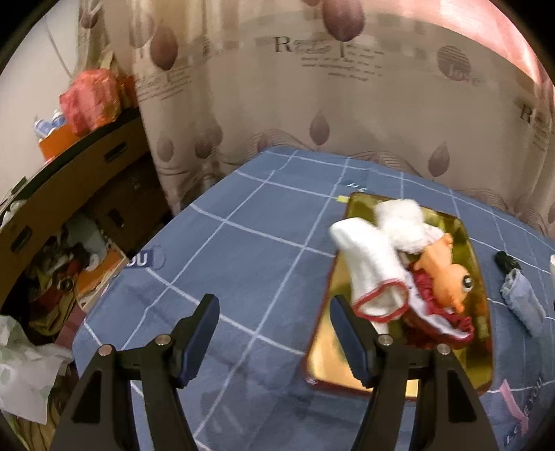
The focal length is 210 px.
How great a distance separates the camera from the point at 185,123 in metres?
0.509

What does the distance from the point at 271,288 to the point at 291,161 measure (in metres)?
0.312

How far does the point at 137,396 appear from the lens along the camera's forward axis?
0.448 ft

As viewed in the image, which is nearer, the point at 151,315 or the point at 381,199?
the point at 151,315

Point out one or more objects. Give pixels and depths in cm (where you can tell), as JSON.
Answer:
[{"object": "leaf-print curtain", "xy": [312, 86], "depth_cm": 36.3}, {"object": "orange plush toy", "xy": [447, 278], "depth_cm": 15.3}, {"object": "folded light blue towel", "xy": [523, 301]}]

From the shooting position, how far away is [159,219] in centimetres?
80.0

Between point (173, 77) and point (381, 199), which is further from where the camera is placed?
point (173, 77)

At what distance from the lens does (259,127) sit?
1.623 feet

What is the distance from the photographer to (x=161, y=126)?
447 millimetres

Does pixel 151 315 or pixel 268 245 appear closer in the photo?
pixel 151 315

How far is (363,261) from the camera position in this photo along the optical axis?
0.156m

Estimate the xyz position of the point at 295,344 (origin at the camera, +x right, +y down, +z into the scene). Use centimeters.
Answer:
(2.0, 9.8, 18.0)

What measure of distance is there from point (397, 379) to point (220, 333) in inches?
6.96

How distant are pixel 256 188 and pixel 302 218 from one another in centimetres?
11.4

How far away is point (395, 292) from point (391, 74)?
1.317 ft

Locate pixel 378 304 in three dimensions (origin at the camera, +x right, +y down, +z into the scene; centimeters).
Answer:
(8.3, 5.1, 14.8)

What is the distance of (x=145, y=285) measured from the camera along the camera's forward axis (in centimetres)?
23.4

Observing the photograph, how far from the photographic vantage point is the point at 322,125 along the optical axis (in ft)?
1.393
